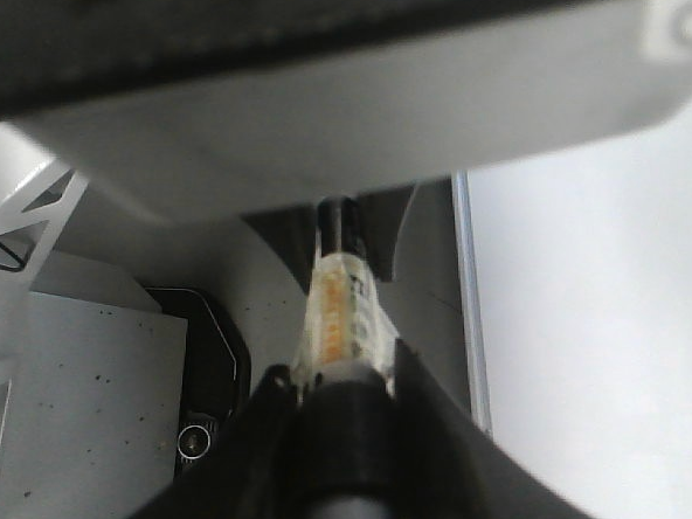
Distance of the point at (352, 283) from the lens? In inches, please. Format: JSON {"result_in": 5.6}
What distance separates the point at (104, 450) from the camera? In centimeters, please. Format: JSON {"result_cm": 67.4}
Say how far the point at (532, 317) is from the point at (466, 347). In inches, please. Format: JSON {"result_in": 2.6}
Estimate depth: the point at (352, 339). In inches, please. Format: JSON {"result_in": 4.9}
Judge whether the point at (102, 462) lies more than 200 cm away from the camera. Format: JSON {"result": false}
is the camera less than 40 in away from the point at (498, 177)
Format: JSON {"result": true}
